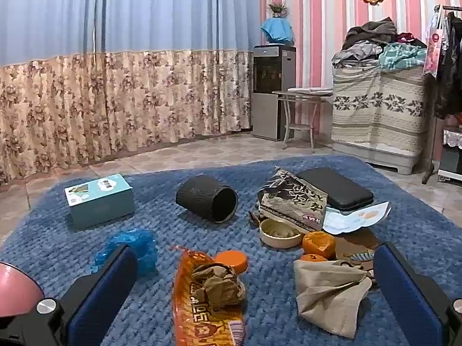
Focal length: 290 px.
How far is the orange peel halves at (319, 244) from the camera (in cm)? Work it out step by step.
True size ≈ 4.1 cm
Edge pixels: (302, 240), (335, 248)
Apparent size = √((335 − 302)² + (248 − 240)²) = 34 px
Depth = focal length × true size / apparent size = 290 × 4.1 / 34 = 35.0 cm
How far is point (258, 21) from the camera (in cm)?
316.5
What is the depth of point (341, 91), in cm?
229.2
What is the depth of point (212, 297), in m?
0.251
